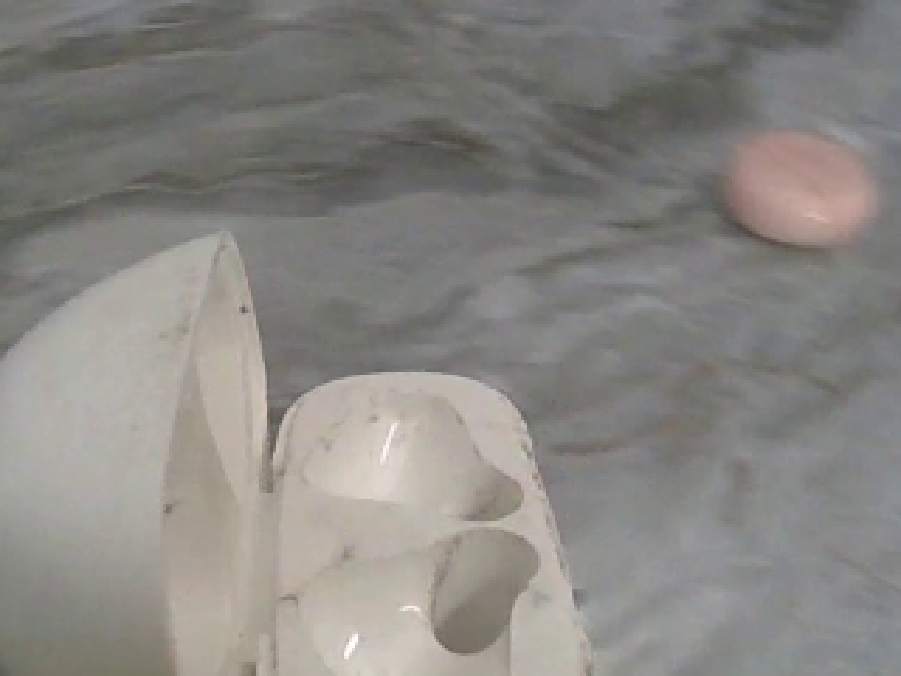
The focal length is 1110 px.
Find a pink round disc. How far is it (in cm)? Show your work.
Position in the image: (801, 190)
Opposite edges: (722, 188), (879, 188)
Size in pixels = 879 − 722 = 157 px
Real size ≈ 5.1 cm
Distance from the camera = focal length × real size ÷ size in pixels = 1110 × 5.1 ÷ 157 = 36.1 cm
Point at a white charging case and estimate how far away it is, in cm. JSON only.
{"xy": [426, 649], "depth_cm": 7.2}
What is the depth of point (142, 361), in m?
0.068
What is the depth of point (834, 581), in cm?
27.0
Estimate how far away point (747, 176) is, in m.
0.366
